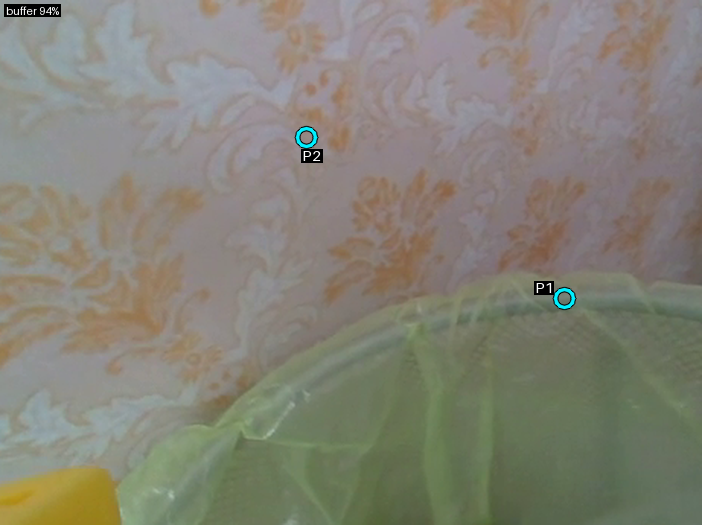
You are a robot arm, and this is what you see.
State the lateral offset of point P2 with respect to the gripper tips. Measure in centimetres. left: 2.9
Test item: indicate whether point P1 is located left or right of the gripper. right
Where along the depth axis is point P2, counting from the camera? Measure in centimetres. 16.1
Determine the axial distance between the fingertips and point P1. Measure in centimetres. 8.4
